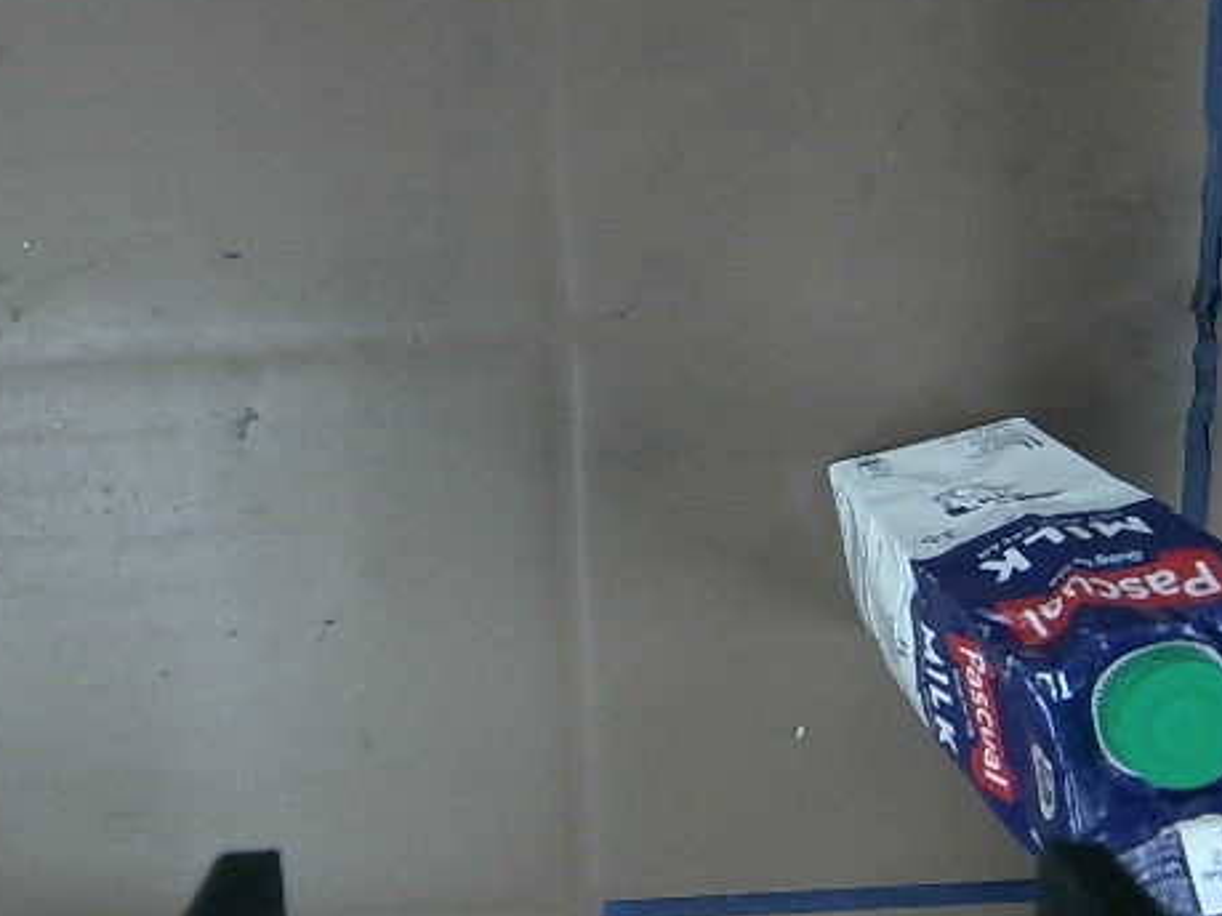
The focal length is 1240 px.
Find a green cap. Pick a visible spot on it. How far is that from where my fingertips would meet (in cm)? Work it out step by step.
Where the fingertips would meet: at (652, 874), depth ≈ 16.0 cm
Green cap: at (1180, 720), depth ≈ 27.7 cm
Forward = object depth - fingertip depth = 27.7 - 16.0 = 11.7 cm
Right of the fingertips ≈ 12.7 cm
Down from the fingertips ≈ 0.8 cm
Straight-line distance = √(forward² + right² + down²) = √(11.7² + 12.7² + 0.8²) = 17.3 cm
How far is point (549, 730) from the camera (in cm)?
48.4
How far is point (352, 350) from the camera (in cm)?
45.3
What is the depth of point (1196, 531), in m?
0.323
